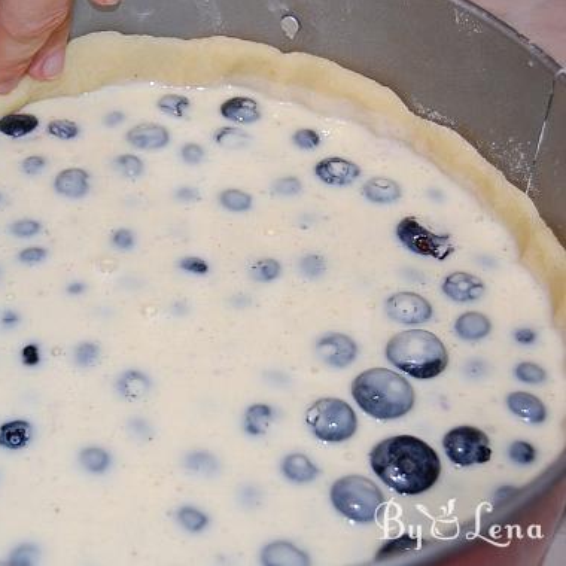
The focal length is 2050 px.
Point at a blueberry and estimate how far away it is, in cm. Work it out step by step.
Pixel: (405, 463)
Opposite edges: (371, 452), (438, 475)
Size in the image = sqrt((438 - 371)**2 + (475 - 452)**2) = 71 px
Physical size ~ 1.7 cm
Depth = focal length * physical size / size in the image = 2050 * 1.7 / 71 = 49.1 cm
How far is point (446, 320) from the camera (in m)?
0.528
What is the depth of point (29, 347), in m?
0.514
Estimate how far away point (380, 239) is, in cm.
54.8
